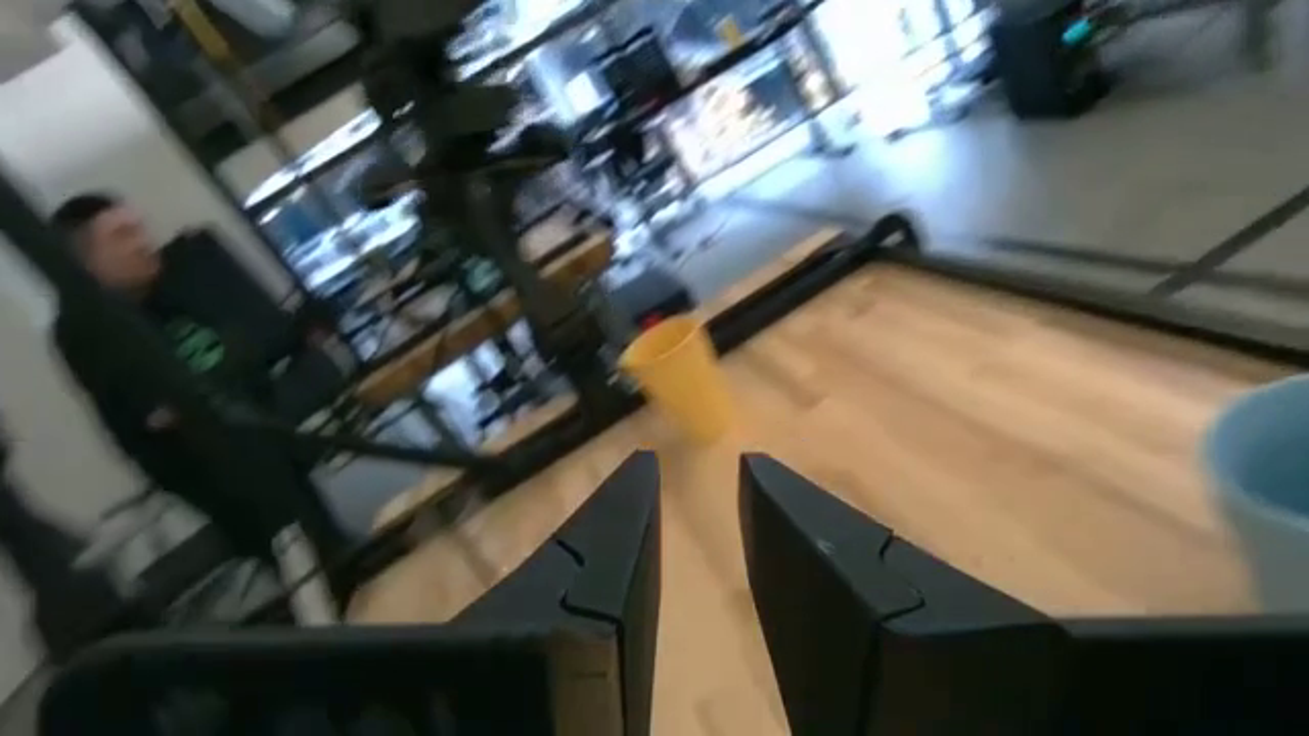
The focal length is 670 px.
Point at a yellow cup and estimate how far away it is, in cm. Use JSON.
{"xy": [669, 360], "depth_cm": 61.1}
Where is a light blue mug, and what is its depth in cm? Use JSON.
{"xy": [1256, 440], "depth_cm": 27.8}
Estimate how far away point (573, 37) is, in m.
4.168
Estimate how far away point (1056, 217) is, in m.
2.444
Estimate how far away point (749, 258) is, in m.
3.589
